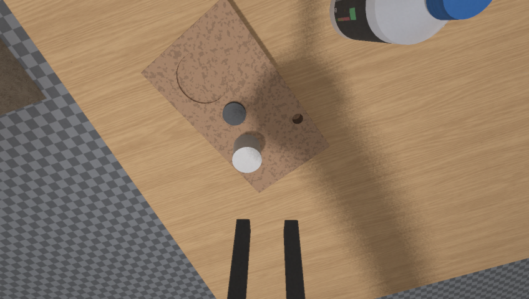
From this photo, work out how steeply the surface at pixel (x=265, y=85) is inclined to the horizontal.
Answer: 0°
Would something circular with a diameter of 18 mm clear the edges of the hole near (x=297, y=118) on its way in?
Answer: no
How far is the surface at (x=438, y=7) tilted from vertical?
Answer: 0°
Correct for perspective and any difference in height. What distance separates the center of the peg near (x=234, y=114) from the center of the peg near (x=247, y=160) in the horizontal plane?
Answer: 44 mm
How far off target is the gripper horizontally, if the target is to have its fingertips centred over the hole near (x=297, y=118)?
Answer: 49 mm
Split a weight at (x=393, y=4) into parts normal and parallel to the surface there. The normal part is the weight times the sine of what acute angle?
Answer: 31°
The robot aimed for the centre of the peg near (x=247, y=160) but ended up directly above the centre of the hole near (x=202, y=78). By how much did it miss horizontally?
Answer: 91 mm
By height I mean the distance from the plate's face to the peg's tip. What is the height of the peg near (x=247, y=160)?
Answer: 33 mm
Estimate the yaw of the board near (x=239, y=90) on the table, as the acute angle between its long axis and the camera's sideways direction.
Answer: 53°
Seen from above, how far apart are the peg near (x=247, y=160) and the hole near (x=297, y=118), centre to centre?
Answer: 68 mm
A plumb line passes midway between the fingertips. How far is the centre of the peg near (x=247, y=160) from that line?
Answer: 35 mm
